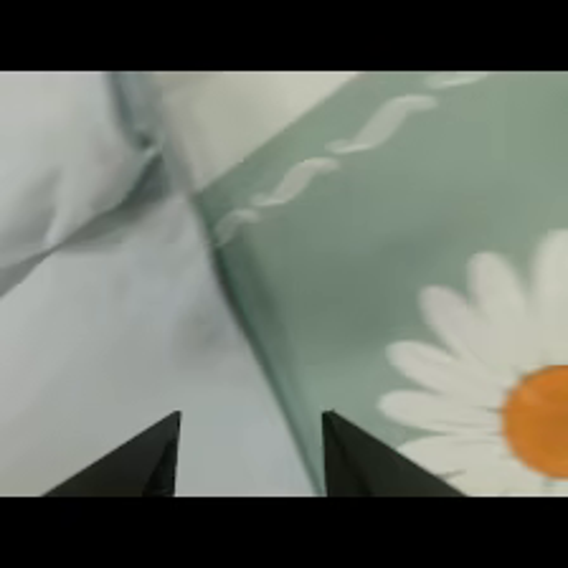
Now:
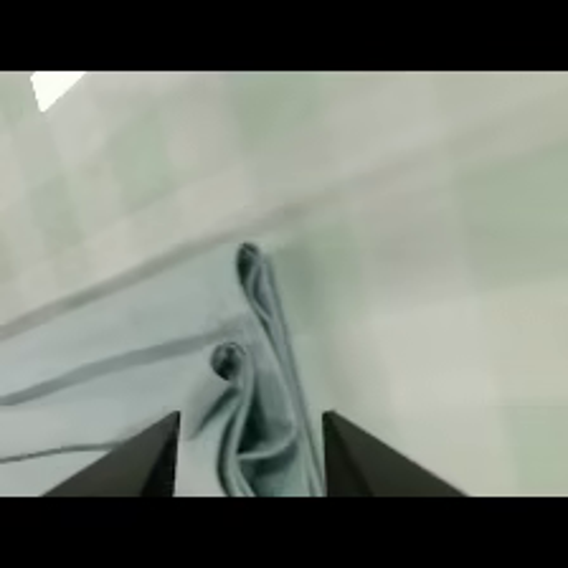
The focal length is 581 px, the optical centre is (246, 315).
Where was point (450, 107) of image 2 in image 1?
out of view
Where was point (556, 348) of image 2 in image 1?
out of view
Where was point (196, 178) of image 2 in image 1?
out of view
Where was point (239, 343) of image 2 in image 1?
out of view
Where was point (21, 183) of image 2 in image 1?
out of view
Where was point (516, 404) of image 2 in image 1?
out of view
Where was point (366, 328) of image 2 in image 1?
out of view
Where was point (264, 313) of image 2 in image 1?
out of view
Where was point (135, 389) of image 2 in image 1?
out of view
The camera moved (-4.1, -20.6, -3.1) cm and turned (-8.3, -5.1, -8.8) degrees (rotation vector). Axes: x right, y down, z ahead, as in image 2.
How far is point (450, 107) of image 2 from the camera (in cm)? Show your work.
In image 1: out of view, so can't triangulate
Depth by eye ≈ 19.0 cm
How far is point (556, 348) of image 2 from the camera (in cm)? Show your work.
In image 1: out of view, so can't triangulate
Depth by eye ≈ 18.9 cm
